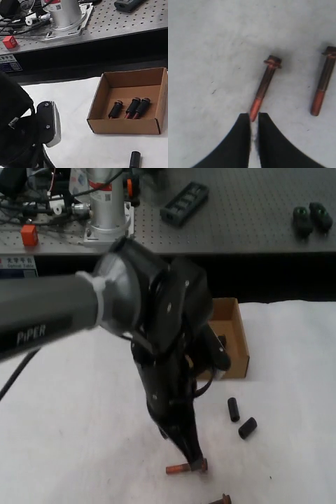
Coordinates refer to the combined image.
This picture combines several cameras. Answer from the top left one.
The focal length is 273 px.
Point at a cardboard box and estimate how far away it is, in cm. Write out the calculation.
Pixel: (122, 126)
Edges: (93, 100), (166, 101)
Span in pixels = sqrt((166 - 93)**2 + (101 - 100)**2) = 73 px
Actual span ~ 15.6 cm
Distance from the camera = focal length * actual span / span in pixels = 273 * 15.6 / 73 = 58.3 cm
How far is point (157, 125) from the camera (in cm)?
53.4
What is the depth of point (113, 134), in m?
0.594
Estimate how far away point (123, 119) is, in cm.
54.7
